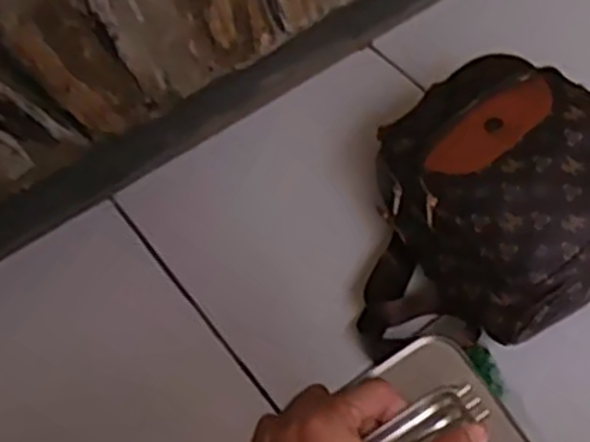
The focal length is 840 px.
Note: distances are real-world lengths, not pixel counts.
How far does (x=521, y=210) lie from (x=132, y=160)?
48.5 cm

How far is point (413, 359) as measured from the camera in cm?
41.5

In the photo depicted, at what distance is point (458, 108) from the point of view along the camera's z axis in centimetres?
85.1

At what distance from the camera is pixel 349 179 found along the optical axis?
1153 millimetres

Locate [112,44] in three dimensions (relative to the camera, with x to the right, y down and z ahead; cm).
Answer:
(-19.3, -18.9, 95.8)

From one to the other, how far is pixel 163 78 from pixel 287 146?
0.187 m

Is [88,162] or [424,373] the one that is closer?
[424,373]

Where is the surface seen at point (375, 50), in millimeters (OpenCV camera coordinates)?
(106, -224, 1115)

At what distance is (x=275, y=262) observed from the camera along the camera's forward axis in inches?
45.88

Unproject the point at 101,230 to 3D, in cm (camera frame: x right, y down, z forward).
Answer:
(-22.9, 1.2, 106.0)

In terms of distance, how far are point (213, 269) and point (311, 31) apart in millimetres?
334

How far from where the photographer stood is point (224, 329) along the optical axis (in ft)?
3.822

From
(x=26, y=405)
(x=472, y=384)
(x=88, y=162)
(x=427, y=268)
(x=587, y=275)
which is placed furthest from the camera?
(x=26, y=405)

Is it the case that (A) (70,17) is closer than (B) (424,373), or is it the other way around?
(B) (424,373)

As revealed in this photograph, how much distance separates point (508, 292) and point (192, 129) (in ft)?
1.528

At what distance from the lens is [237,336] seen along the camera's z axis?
1168 millimetres

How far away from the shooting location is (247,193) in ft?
3.686

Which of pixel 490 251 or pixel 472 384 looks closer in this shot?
pixel 472 384

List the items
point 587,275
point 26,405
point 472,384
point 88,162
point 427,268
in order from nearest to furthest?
1. point 472,384
2. point 587,275
3. point 427,268
4. point 88,162
5. point 26,405

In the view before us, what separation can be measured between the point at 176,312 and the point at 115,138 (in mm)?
272

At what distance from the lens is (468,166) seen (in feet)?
2.638

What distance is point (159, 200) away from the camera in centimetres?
107.9

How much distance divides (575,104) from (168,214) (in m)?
0.528
